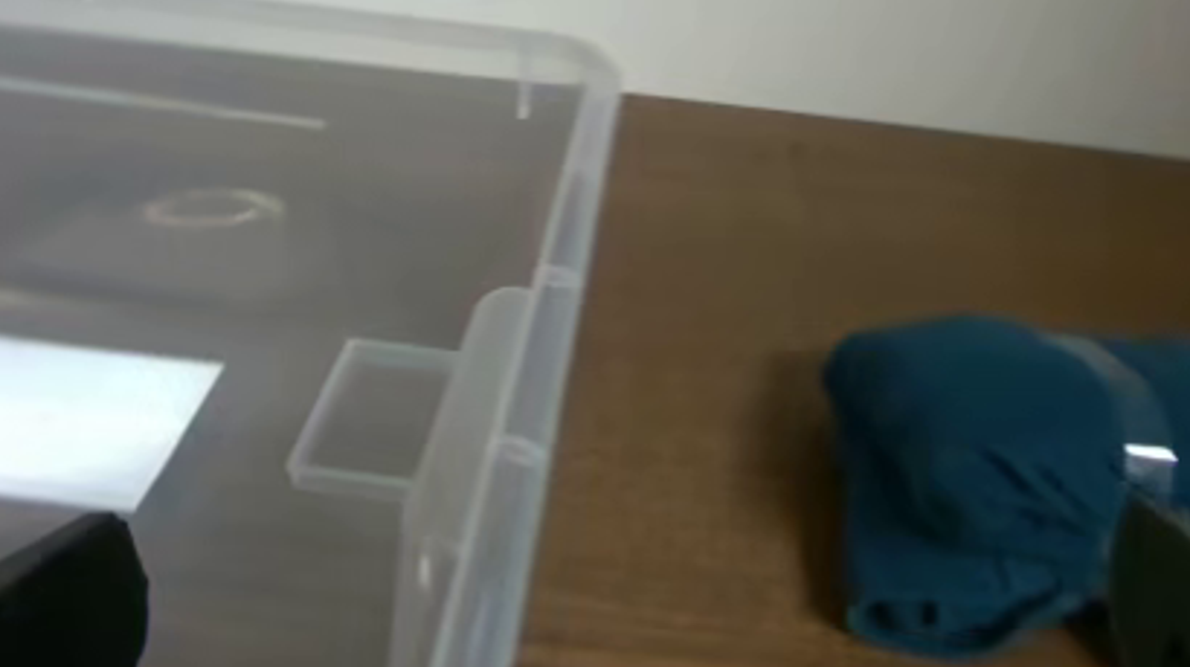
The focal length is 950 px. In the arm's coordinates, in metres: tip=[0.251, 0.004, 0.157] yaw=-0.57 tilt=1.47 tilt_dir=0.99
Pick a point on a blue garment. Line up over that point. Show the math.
Blue garment: at (982, 439)
Going straight down, the gripper lands: below the image
Offset right in the image ≈ 0.117 m
Offset up in the image ≈ 0.129 m
Image right, in the arm's axes = (cos(yaw), sin(yaw)) = (cos(-0.57), sin(-0.57)) = (0.842, -0.540)
Image up, in the arm's axes = (-sin(yaw), cos(yaw)) = (0.540, 0.842)
Move = offset right · image right + offset up · image up = 0.117 · (0.842, -0.540) + 0.129 · (0.540, 0.842) = (0.168, 0.045) m
Goal = tip + move = (0.251, 0.004) + (0.168, 0.045) = (0.419, 0.049) m
Distance to move = √(0.168² + 0.045²) = 0.174 m
Lined up to begin with (within 0.02 m)? 0.174 ≥ 0.02, so no
